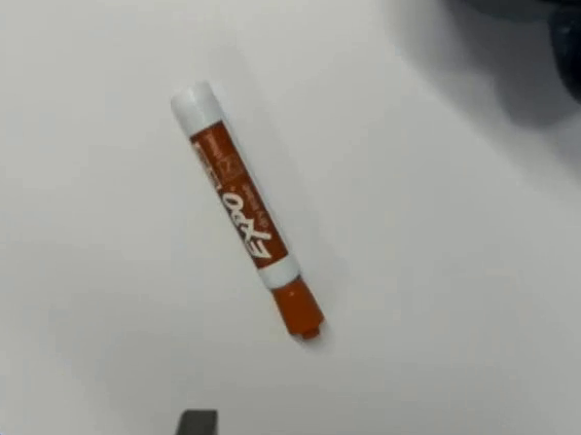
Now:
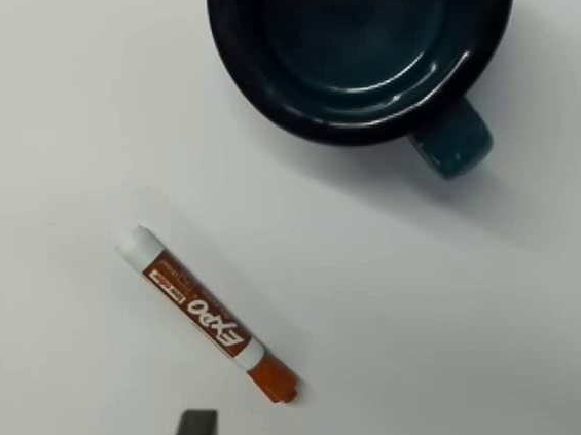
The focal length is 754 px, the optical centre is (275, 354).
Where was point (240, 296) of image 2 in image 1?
[284, 198]
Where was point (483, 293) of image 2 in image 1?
[557, 270]
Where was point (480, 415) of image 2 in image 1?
[510, 409]
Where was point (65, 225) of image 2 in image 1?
[117, 57]
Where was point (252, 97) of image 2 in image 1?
out of view
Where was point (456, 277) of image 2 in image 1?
[534, 242]
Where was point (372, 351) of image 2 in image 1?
[417, 303]
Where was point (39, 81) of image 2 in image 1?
out of view
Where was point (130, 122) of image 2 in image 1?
out of view
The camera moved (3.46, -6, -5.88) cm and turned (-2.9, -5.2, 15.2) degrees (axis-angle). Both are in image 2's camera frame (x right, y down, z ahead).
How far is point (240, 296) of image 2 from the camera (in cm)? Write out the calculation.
Same point in image 1: (284, 198)
Lens distortion: small
Corrected for the turn = (284, 198) rotated by (2.9, 5.2, -15.2) degrees = (305, 152)
Disparity in y = 152 − 296 = -144 px
Pixels from centre = 152 − 354 = -202 px
Depth = (focal length × move down − pixels from centre × move ahead) / disparity = (754 × (-6) − (-202) × (-5.88)) / (-144) = (-4524 − 1187.76) / (-144) = -5711.76 / (-144) = 39.7 cm
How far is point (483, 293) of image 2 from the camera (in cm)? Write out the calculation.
Same point in image 1: (557, 270)
Lens distortion: small
Corrected for the turn = (557, 270) rotated by (2.9, 5.2, -15.2) degrees = (601, 144)
Disparity in y = 144 − 293 = -149 px
Pixels from centre = 144 − 354 = -210 px
Depth = (focal length × move down − pixels from centre × move ahead) / disparity = (754 × (-6) − (-210) × (-5.88)) / (-149) = (-4524 − 1234.8) / (-149) = -5758.8 / (-149) = 38.6 cm
